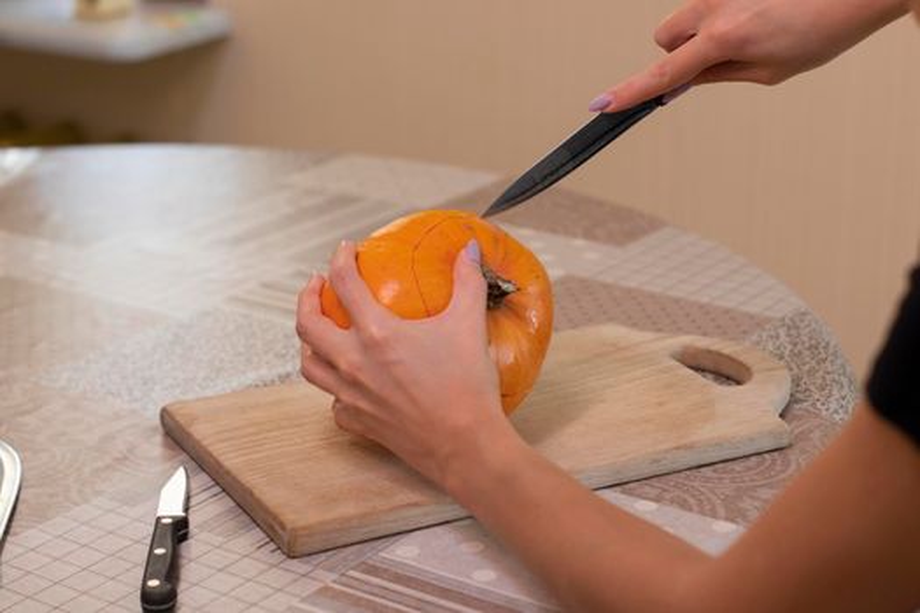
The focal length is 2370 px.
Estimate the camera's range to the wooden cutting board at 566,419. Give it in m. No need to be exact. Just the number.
1.7
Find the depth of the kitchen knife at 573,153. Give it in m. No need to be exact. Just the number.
1.7
